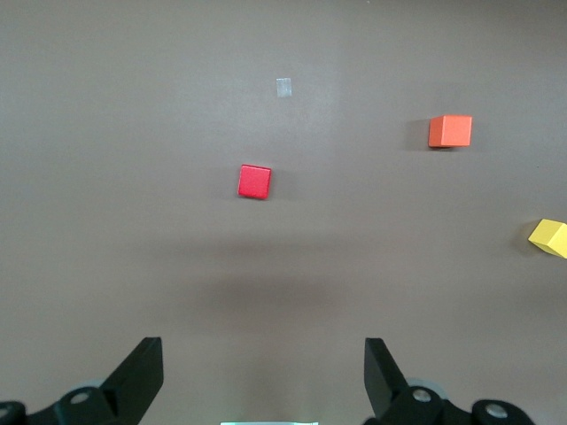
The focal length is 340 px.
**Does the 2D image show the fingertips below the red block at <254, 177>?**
Yes.

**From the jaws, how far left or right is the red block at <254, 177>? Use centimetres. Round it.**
4 cm left.

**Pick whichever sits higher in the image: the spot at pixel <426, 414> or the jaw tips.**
The jaw tips.

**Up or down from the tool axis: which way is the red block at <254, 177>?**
Up.

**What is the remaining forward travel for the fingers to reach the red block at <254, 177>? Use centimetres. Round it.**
40 cm.

